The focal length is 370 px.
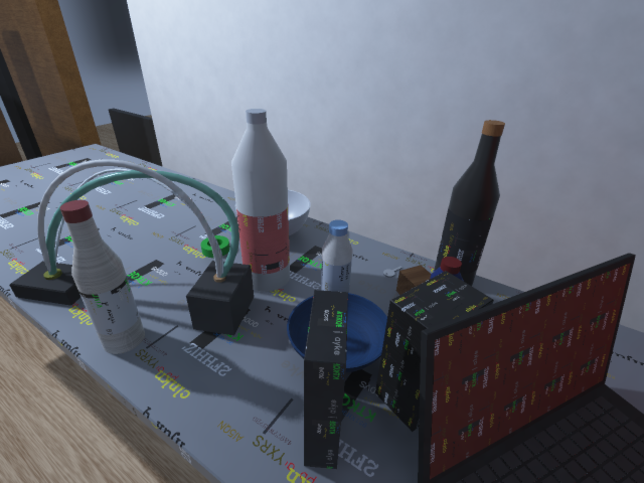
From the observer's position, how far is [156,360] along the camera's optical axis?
535 mm

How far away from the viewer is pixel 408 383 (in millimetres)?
429

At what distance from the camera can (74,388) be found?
1382 mm

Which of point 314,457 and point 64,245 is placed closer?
point 314,457

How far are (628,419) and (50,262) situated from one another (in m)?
0.889

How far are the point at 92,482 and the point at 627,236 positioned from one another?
62.11 inches

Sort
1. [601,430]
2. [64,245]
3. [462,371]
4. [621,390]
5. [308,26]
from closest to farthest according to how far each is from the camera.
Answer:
1. [462,371]
2. [601,430]
3. [621,390]
4. [64,245]
5. [308,26]

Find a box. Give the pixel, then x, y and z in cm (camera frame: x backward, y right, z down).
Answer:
(324, 377), at (-33.1, 0.2, 12.3)

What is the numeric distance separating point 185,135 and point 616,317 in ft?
4.766

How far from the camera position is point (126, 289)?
1.688ft

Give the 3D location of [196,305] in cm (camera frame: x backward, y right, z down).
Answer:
(-55.6, -19.1, 9.7)

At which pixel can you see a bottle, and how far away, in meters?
(473, 205), 0.598 meters

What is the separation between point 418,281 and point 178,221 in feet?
1.913

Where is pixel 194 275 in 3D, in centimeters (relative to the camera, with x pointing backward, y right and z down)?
(-70.9, -24.7, 6.5)

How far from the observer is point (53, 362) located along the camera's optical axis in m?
1.481

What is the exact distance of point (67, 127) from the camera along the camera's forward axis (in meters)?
2.257

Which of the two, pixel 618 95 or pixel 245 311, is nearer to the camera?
pixel 245 311

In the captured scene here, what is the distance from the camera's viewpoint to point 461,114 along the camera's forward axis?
0.859 m

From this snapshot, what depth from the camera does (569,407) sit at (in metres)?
0.474
